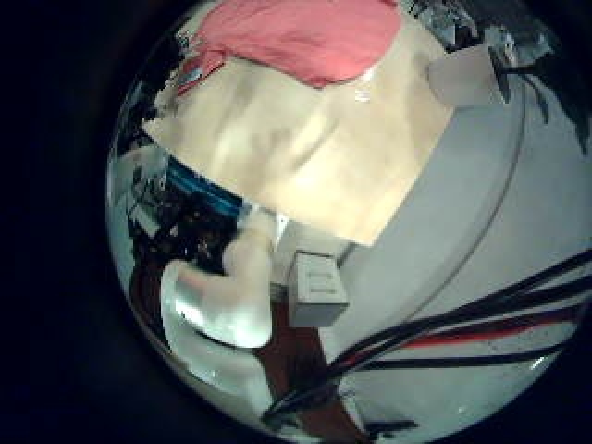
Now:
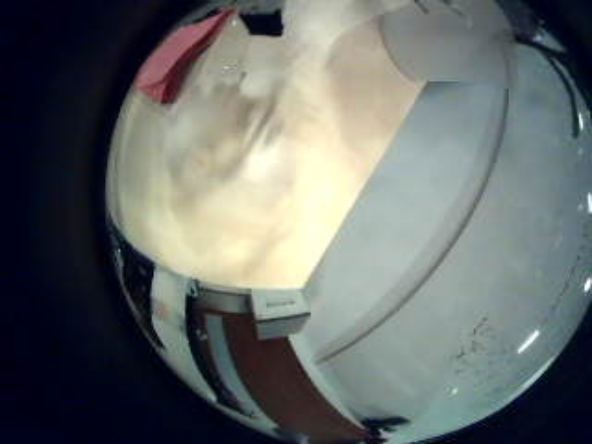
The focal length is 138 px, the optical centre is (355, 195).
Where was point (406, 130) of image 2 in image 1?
[444, 143]
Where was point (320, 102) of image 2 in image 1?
[403, 122]
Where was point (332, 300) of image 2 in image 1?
[372, 292]
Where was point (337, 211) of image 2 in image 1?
[406, 185]
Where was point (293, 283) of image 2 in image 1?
[366, 240]
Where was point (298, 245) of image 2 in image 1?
[381, 204]
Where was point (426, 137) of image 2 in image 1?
[461, 148]
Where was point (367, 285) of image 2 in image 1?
[408, 275]
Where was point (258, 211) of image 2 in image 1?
[367, 174]
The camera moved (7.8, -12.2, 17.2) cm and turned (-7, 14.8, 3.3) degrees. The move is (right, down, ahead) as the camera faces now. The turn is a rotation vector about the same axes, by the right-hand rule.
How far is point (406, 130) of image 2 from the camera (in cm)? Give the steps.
Same point in image 1: (444, 143)
Lens distortion: too large to triangulate
Depth by eye ~ 74.0 cm
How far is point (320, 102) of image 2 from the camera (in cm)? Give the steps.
Same point in image 1: (403, 122)
Lens distortion: too large to triangulate
Depth by eye ~ 16.3 cm
